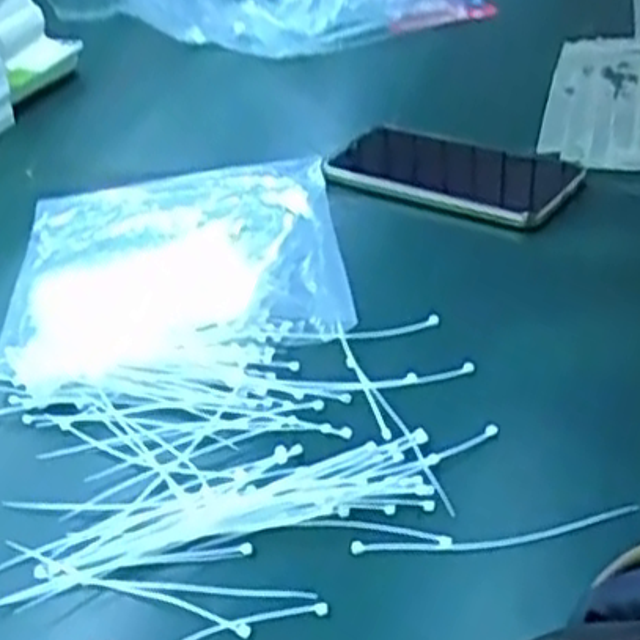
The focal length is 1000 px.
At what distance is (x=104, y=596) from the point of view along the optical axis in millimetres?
398

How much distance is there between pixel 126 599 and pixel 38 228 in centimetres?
32.1

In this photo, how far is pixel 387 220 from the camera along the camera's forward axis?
630mm

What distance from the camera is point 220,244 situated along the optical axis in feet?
2.016

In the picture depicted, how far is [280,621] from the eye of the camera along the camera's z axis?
38.1cm

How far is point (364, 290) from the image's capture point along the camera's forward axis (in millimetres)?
549

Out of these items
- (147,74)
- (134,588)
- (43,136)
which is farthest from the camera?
(147,74)

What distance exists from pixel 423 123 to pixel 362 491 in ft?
1.616

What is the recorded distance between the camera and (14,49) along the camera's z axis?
838mm

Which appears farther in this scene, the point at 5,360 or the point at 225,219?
the point at 225,219

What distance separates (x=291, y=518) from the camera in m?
0.418

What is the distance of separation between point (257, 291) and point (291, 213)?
7.9 centimetres

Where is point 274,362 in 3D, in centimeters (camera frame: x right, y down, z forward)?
(-2.4, 2.2, 51.5)

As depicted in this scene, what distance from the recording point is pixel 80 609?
397 mm

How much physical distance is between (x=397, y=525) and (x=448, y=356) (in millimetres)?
128

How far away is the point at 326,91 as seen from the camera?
0.882 meters

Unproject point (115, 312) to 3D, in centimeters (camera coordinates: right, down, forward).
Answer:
(-11.1, -0.4, 54.2)

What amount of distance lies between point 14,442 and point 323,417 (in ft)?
0.500

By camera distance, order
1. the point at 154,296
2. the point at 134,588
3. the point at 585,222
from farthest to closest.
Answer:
1. the point at 585,222
2. the point at 154,296
3. the point at 134,588

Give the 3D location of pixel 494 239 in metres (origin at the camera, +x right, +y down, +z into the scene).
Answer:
(0.104, -0.048, 0.608)

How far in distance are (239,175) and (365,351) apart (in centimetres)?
20.5

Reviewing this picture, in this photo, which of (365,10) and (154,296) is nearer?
(154,296)

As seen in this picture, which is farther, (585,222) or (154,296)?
(585,222)
